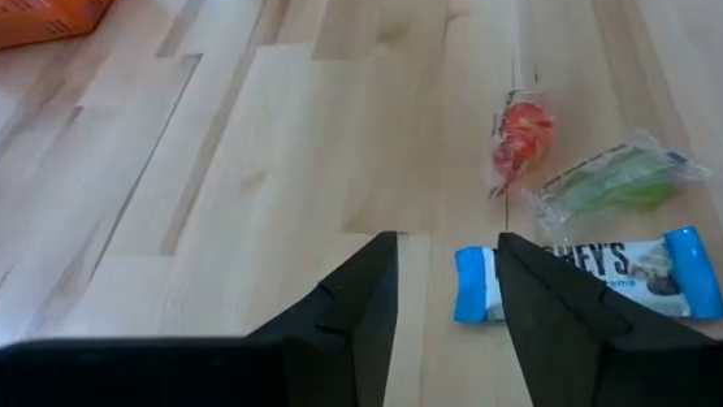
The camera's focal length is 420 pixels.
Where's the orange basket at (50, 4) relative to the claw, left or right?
Left, I think.
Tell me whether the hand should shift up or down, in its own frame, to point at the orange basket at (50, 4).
It's up in the gripper's frame.
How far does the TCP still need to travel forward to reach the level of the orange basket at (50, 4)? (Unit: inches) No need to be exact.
Estimated 10 inches.
